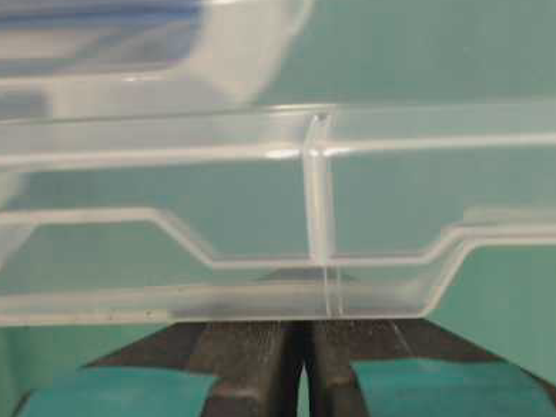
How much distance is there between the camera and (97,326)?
0.347m

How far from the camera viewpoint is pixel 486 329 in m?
0.337

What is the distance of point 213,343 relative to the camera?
9.9 cm

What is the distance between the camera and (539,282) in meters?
0.332

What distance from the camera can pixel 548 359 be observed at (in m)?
0.338

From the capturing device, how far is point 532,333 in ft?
1.102

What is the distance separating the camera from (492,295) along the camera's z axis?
13.16 inches

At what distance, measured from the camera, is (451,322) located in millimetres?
338
